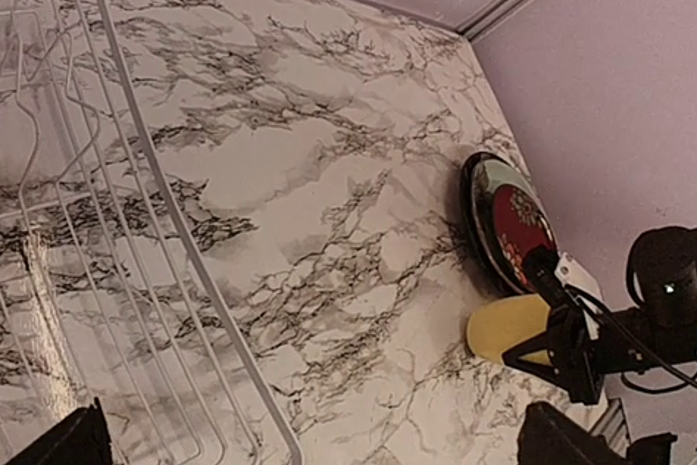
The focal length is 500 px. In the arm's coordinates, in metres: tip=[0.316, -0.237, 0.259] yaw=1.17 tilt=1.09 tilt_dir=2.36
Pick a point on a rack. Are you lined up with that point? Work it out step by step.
Rack: pixel (19, 274)
Going straight down, the gripper lands at: (87, 429)
Gap right in the picture: about -0.060 m
Gap up in the picture: about 0.094 m
Picture right, in the arm's axes = (cos(yaw), sin(yaw)) = (cos(1.17), sin(1.17)) = (0.390, 0.921)
Picture up, in the arm's axes = (-sin(yaw), cos(yaw)) = (-0.921, 0.390)
Move = gap right * picture right + gap up * picture up = -0.060 * (0.390, 0.921) + 0.094 * (-0.921, 0.390) = (-0.110, -0.019) m
New position = tip + move = (0.316, -0.237) + (-0.110, -0.019) = (0.206, -0.256) m
Distance to move = sqrt((-0.110)^2 + (-0.019)^2) = 0.112 m
Lined up (within 0.02 m)? 0.112 >= 0.02, so no
